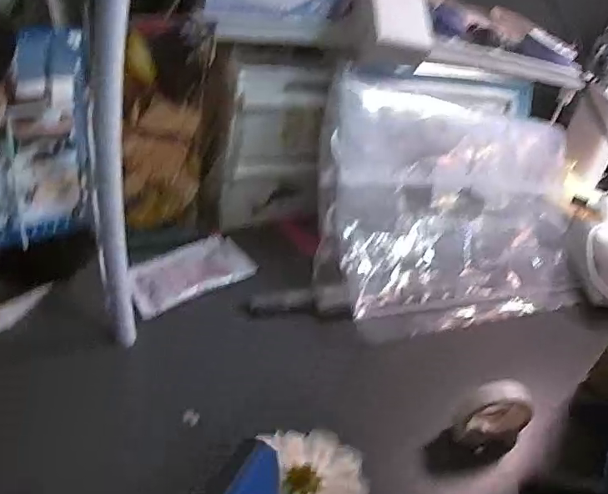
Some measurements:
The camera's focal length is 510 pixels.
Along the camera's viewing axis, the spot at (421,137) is three hundred thirty-nine millimetres out.
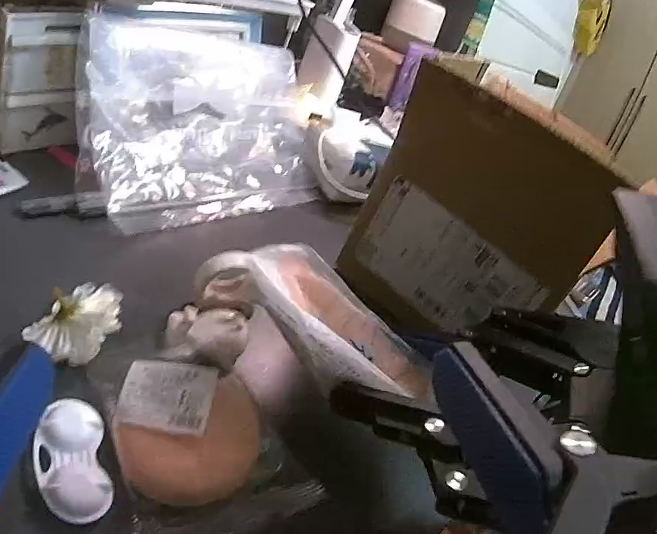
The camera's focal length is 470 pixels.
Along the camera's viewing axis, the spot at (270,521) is two hundred three millimetres out.
